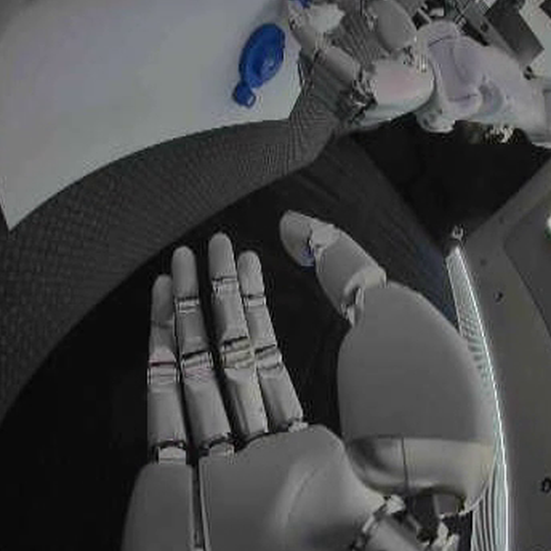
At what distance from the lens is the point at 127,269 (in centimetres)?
23.9

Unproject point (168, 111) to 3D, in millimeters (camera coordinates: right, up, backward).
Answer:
(-96, 115, -160)

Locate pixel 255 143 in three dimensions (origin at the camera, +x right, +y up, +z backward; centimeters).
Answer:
(-3.7, 17.4, -33.4)

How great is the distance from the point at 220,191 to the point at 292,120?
0.180 meters

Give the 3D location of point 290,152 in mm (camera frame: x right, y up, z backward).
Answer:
(31, 237, -491)

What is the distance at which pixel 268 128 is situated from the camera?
332 mm

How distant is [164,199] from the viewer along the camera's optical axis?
234 millimetres

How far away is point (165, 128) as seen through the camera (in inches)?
6.72

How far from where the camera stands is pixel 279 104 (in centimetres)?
30.3

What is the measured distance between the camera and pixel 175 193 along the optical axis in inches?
9.66

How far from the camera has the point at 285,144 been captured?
0.439 meters

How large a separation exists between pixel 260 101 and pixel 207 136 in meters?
0.086

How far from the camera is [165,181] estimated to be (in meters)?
0.219

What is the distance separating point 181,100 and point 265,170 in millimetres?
291

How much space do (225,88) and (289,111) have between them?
0.180 meters

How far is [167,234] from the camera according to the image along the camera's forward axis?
11.02 inches
